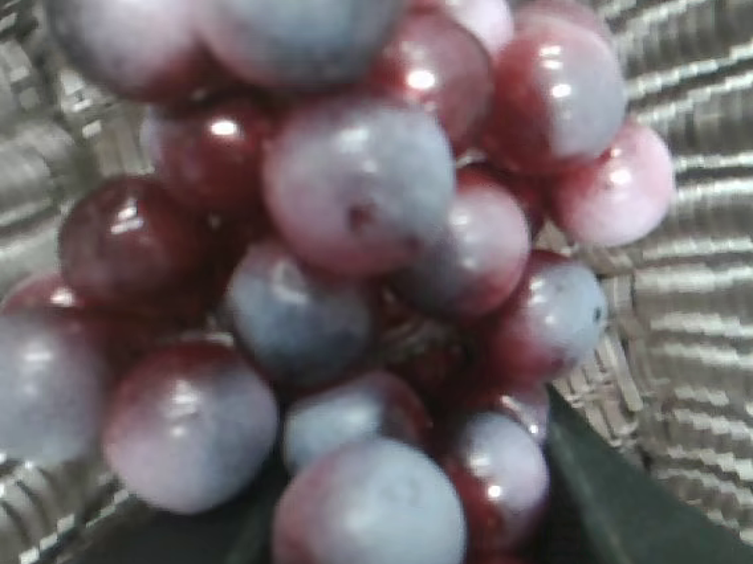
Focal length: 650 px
### how far should the hand go to the side and up or down to be in front of the grape at (x=346, y=290)
Tell me briefly.
Approximately 1.0 centimetres left and 3.9 centimetres up.

